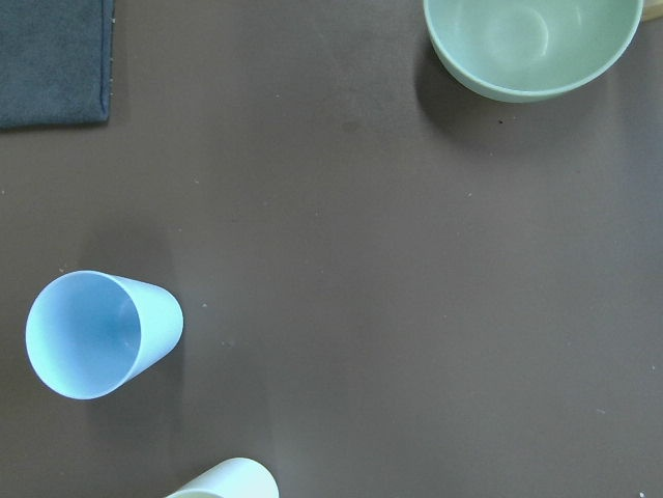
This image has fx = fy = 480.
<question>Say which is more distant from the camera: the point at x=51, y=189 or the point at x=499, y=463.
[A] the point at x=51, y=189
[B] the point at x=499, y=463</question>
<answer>[A]</answer>
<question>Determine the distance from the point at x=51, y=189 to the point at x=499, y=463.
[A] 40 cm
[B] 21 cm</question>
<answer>[A]</answer>
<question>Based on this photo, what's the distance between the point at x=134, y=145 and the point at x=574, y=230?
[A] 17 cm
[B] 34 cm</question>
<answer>[B]</answer>
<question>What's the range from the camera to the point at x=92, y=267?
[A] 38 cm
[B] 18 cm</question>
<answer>[A]</answer>
